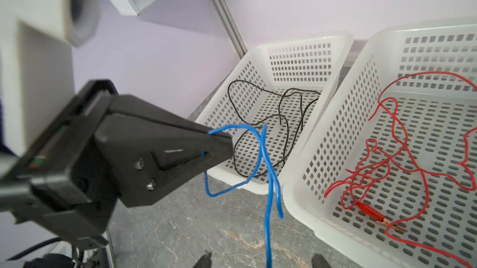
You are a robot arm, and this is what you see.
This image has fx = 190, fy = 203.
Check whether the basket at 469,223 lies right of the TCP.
Yes.

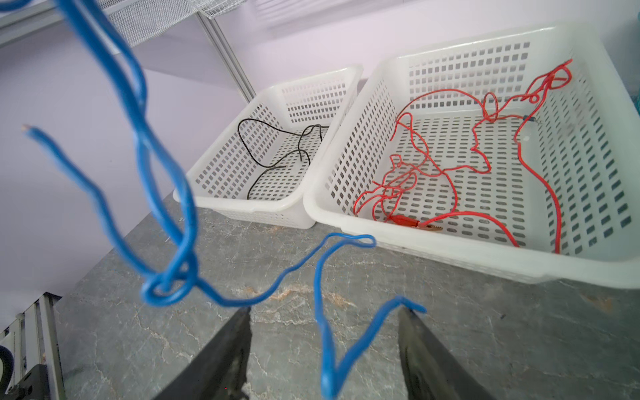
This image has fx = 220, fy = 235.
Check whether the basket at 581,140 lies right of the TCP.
Yes.

